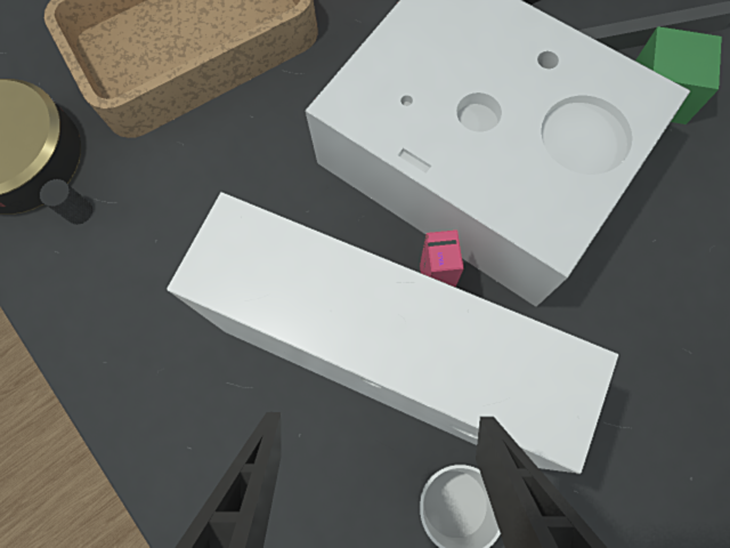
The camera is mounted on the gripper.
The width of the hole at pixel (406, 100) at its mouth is 7mm.
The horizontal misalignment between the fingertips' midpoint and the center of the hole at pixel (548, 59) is 231mm.
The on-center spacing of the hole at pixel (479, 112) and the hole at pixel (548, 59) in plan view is 53mm.
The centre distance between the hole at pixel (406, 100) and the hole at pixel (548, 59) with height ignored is 85mm.
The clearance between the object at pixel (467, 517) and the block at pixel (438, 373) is 13mm.
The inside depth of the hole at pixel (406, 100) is 6mm.
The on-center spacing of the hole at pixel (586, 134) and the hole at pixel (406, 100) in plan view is 101mm.
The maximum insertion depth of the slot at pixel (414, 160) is 3mm.
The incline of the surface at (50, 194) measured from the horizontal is 0 degrees.
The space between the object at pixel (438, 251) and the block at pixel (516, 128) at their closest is 9mm.
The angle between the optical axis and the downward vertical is 17 degrees.
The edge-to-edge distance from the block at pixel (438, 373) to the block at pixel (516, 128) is 38mm.
